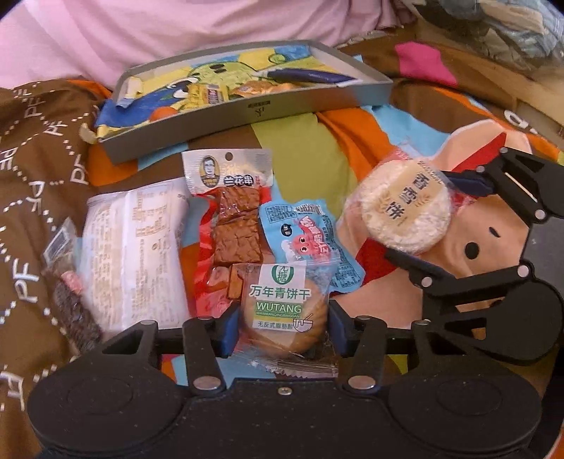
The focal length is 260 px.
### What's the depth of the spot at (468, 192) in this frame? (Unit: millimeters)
165 millimeters

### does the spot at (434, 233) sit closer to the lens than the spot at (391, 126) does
yes

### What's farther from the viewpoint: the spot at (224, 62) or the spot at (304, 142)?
the spot at (224, 62)

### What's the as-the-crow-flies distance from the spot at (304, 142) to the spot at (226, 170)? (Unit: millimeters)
90 millimeters

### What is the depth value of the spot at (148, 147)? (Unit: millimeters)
233 millimeters

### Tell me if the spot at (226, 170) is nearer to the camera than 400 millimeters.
yes

